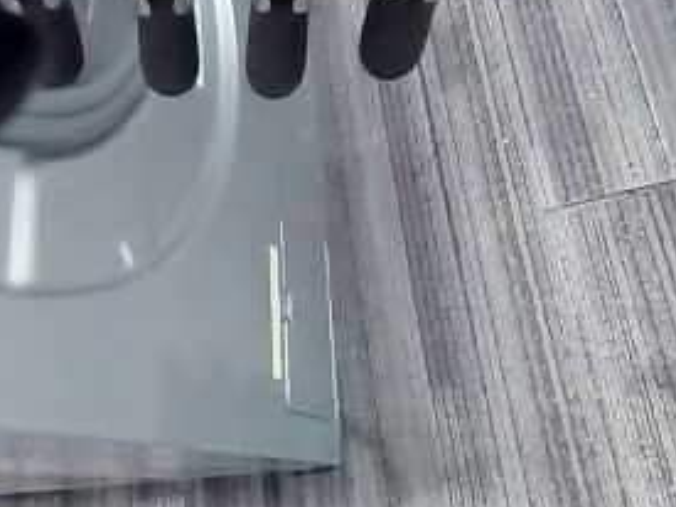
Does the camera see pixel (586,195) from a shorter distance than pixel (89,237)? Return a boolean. false
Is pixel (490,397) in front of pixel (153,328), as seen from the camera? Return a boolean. false
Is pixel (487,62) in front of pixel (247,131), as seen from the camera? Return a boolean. false
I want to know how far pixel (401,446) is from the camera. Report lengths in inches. 21.5 in
